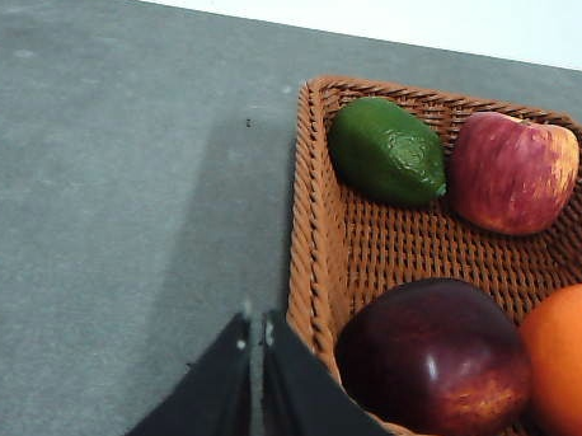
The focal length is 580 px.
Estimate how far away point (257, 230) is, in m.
0.350
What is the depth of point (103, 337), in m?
0.266
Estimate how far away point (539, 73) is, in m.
0.697
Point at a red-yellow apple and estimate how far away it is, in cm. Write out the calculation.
Pixel: (514, 165)
Edges: (499, 231), (523, 120)
Apparent span = sqrt((523 - 499)^2 + (231 - 120)^2) = 114 px
Actual span ≈ 6.5 cm
Distance from the camera = focal length * actual span / apparent span = 580 * 6.5 / 114 = 33.1 cm
